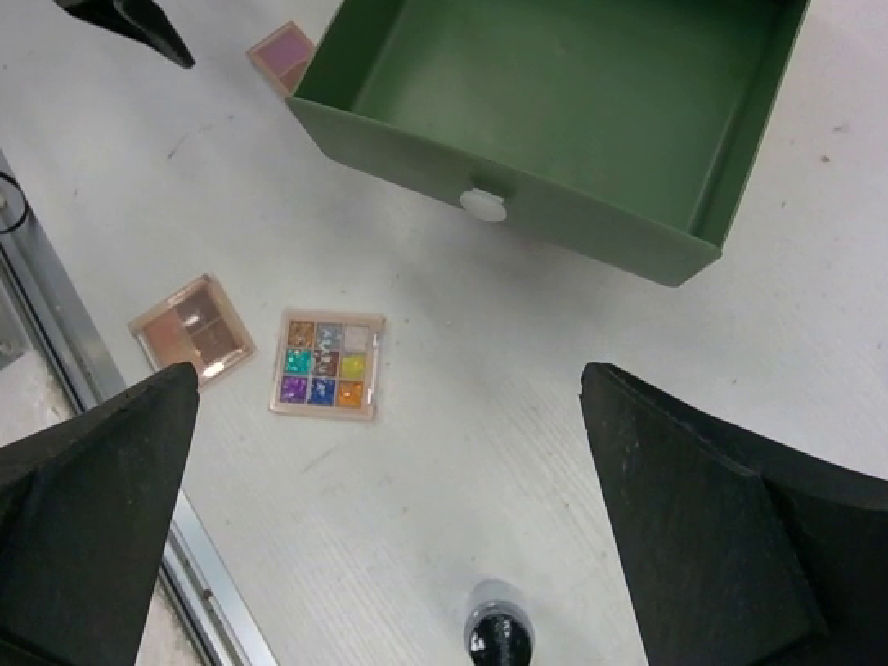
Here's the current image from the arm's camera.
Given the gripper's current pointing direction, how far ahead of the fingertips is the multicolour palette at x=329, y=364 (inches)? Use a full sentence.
The axial distance from the jaws to the multicolour palette at x=329, y=364 is 6.5 inches.
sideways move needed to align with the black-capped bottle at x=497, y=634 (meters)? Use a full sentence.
The side offset from the fingertips to the black-capped bottle at x=497, y=634 works out to 0.050 meters right.
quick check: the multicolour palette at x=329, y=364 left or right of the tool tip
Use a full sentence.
Relative to my fingers, the multicolour palette at x=329, y=364 is on my left.
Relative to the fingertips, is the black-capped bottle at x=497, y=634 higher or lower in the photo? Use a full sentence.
The black-capped bottle at x=497, y=634 is lower in the photo.
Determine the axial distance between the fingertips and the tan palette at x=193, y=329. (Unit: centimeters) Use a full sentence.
Moving straight along its axis, the tool tip reaches the level of the tan palette at x=193, y=329 after 19.3 centimeters.
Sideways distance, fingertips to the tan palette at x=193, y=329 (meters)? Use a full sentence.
For the fingers to line up with the tan palette at x=193, y=329, the hand should shift 0.137 meters left.
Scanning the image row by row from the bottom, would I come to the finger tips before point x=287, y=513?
No.
